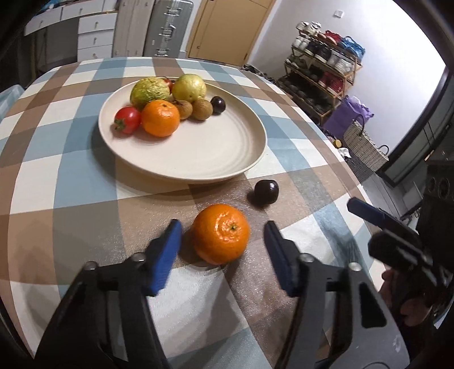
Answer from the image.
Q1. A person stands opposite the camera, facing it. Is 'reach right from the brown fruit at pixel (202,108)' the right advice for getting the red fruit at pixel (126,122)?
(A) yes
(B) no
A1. A

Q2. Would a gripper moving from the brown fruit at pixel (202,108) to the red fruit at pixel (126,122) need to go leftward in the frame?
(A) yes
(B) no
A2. A

